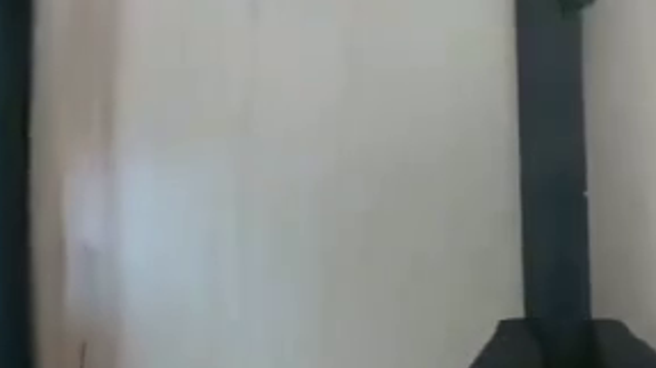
Query: I'd like to know which is nearer the camera: pixel (115, 120) or the slim black pen at (549, 106). Answer in a sentence.
Result: I'd say the slim black pen at (549, 106).
Query: Quick one: depth of pixel (574, 53)? Answer in a sentence.
Result: It's about 97 mm away.
Query: What is the distance between the camera and pixel (604, 334)? Tell me briefly.
Result: 91 mm or so.
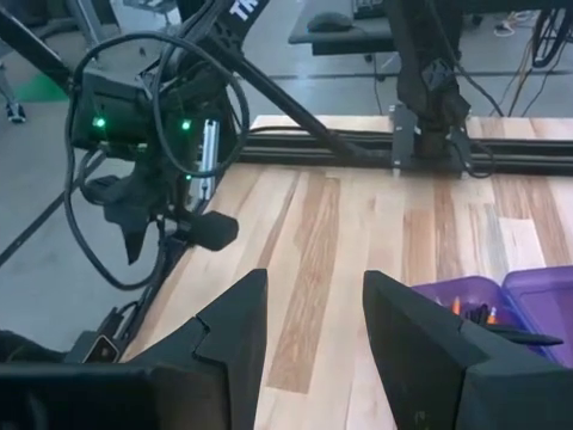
Query: Quick one: depth of pixel (321, 265)? Answer in a sentence.
Result: It's about 535 mm away.
Query: What is the distance between the camera and pixel (279, 321)? Tell me briefly.
Result: 477 mm or so.
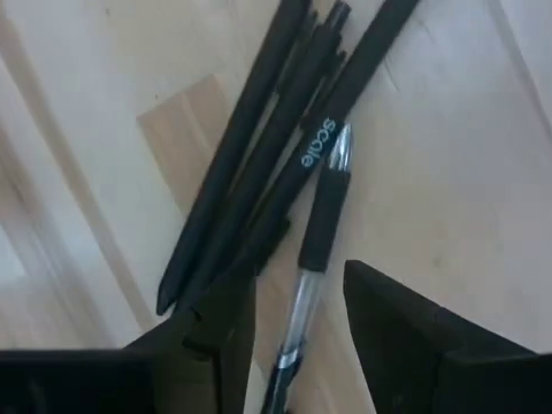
Query: Quick one: depth of pixel (0, 94)? Answer in a sentence.
Result: It's about 161 mm away.
Query: What is the distance between the camera and pixel (262, 33)? Tell me briefly.
Result: 137 mm or so.
